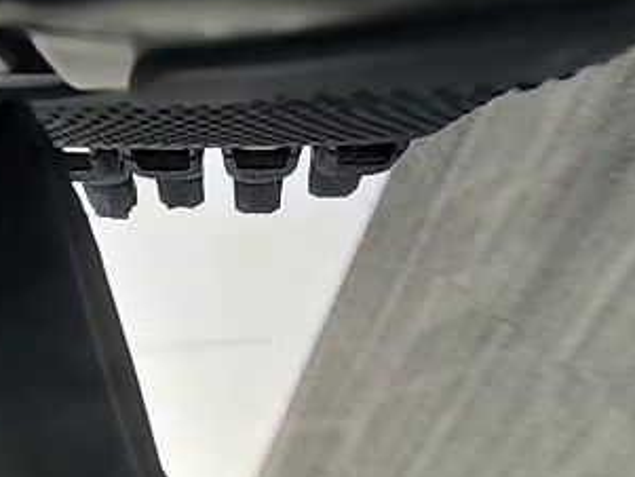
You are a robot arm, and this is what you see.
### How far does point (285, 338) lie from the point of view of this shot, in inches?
The depth is 41.2 inches.

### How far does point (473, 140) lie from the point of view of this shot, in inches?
The depth is 33.8 inches.

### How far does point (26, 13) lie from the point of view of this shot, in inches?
The depth is 2.0 inches.

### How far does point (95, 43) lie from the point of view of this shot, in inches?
The depth is 2.2 inches.

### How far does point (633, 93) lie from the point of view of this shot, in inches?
The depth is 28.2 inches.

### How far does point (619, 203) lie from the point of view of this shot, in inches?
The depth is 28.4 inches.

